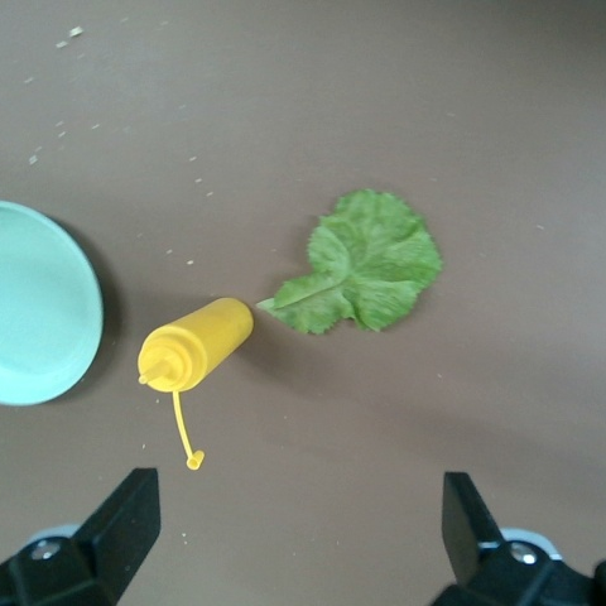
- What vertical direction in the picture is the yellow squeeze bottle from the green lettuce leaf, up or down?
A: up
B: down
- B
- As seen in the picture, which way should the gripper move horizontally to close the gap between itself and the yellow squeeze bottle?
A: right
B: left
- B
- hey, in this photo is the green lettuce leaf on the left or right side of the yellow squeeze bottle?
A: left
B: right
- B
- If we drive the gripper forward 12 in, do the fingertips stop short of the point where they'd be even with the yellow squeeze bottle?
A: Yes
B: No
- B
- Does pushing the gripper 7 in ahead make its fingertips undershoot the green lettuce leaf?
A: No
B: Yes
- B
